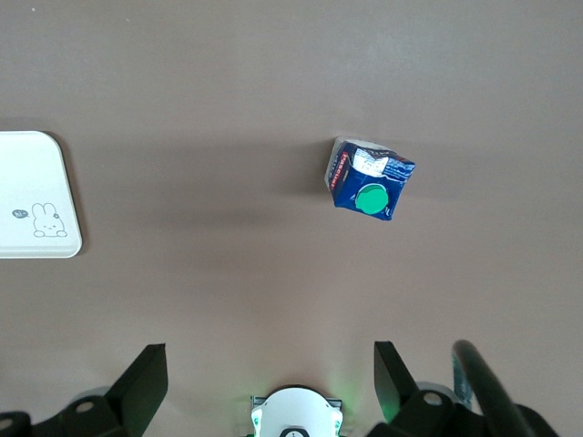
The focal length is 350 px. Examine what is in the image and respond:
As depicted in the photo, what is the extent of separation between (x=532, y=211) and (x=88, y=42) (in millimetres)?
737

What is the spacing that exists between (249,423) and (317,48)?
0.740 meters

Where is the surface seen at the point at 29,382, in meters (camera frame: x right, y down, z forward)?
(-0.556, 0.343, 0.736)

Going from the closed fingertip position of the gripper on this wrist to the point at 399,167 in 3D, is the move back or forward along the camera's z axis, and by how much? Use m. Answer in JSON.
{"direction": "forward", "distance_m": 0.193}

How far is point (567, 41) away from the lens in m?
0.489

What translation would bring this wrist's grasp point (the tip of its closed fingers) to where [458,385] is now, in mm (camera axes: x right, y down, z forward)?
(88, 18, 0)

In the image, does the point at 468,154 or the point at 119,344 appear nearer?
the point at 468,154

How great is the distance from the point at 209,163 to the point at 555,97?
1.741ft

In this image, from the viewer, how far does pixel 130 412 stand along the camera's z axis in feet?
0.383

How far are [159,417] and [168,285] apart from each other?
333 mm

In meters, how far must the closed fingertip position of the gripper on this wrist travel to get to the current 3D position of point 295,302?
0.491

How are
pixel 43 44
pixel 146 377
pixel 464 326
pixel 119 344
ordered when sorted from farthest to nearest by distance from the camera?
pixel 119 344, pixel 464 326, pixel 43 44, pixel 146 377

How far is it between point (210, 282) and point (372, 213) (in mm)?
372

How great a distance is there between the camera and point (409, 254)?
1.987 feet

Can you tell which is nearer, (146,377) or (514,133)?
(146,377)

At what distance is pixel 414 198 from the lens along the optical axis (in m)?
0.573

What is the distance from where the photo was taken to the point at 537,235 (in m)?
0.585

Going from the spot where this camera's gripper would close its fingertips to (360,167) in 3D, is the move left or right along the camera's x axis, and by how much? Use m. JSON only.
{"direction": "right", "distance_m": 0.078}

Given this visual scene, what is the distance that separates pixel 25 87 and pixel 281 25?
402 mm

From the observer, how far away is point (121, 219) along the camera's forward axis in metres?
0.603

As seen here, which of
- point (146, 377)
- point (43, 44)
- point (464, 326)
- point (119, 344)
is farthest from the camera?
point (119, 344)

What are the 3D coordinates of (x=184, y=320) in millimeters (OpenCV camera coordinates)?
(-208, 192, 668)

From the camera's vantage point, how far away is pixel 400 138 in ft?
1.779

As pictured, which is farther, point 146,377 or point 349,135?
point 349,135

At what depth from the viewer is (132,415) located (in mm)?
118

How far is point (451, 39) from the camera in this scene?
1.619 feet

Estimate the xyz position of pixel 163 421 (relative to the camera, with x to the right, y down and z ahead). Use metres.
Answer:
(-0.283, 0.440, 0.760)
